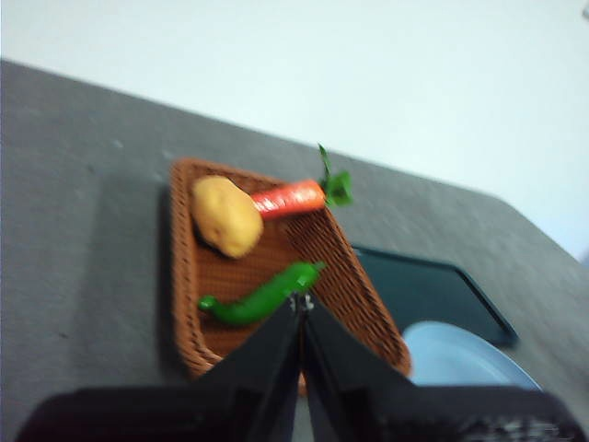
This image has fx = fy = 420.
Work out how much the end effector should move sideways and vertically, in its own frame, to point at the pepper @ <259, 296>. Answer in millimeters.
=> Aligning the claw with the pepper @ <259, 296> in the end effector's frame takes 39 millimeters to the left and 123 millimeters down.
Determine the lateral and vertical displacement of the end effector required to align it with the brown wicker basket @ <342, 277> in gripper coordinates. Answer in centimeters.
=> To line the gripper up with the brown wicker basket @ <342, 277> in its own frame, it should move 4.2 centimeters to the right and 13.8 centimeters down.
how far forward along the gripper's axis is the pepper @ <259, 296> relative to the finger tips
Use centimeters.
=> 22.1 centimeters or so.
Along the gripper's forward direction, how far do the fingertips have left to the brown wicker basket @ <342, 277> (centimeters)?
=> Approximately 28.5 centimeters.
